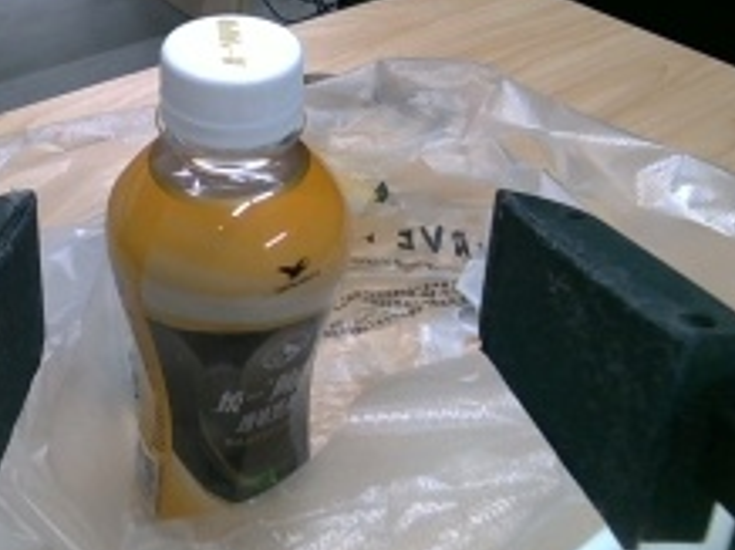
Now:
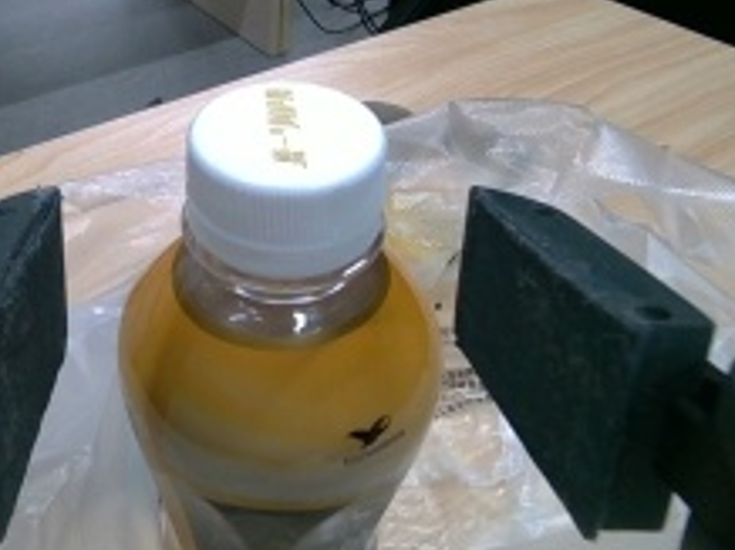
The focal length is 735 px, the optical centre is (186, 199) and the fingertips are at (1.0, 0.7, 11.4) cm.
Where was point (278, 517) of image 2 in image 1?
[228, 337]
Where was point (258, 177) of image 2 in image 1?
[212, 74]
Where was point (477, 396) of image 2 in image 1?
[401, 312]
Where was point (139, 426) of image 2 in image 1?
[122, 279]
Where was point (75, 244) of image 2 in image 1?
[58, 182]
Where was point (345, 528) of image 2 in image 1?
[280, 358]
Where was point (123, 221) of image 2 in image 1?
[99, 162]
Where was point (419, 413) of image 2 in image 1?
[332, 262]
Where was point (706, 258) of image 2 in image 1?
[589, 192]
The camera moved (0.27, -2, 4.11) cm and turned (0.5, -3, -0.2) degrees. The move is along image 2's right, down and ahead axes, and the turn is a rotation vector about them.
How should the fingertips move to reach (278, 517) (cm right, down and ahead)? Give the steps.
Same point in image 1: (228, 337)
Lens distortion: small
With the camera's turn undone = (228, 337) rotated by (-0.5, 3, 0.2) degrees = (266, 344)
Parallax in y = 344 - 517 = -173 px
Pixels from centre = 344 - 199 = 145 px
Depth = (focal length * move down - pixels from centre * move ahead) / parallax = (735 * (-2) - 145 * 4.11) / (-173) = (-1470 - 595.95) / (-173) = -2065.95 / (-173) = 11.9 cm
Right of the camera = (x - centre x) * depth / focal length = (278 - 186) * 11.9 / 735 = 1.5 cm
Down from the camera = (y - centre y) * depth / focal length = (517 - 199) * 11.9 / 735 = 5.1 cm
From the fingertips = (right, down, depth) - fingertips = (1.5, 5.1, 11.9) - (1.0, 0.7, 11.4) = (0.5, 4.4, 0.5) cm
Between the fingers? no
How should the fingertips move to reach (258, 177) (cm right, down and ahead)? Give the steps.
Same point in image 1: (212, 74)
Lens distortion: small
With the camera's turn undone = (212, 74) rotated by (-0.5, 3, 0.2) degrees = (251, 80)
Parallax in y = 80 - 177 = -97 px
Pixels from centre = 80 - 199 = -119 px
Depth = (focal length * move down - pixels from centre * move ahead) / parallax = (735 * (-2) - (-119) * 4.11) / (-97) = (-1470 - (-489.09)) / (-97) = -980.91 / (-97) = 10.1 cm
Right of the camera = (x - centre x) * depth / focal length = (258 - 186) * 10.1 / 735 = 1.0 cm
Down from the camera = (y - centre y) * depth / focal length = (177 - 199) * 10.1 / 735 = -0.3 cm
From the fingertips = (right, down, depth) - fingertips = (1.0, -0.3, 10.1) - (1.0, 0.7, 11.4) = (0.0, -1.0, -1.3) cm
Between the fingers? maybe
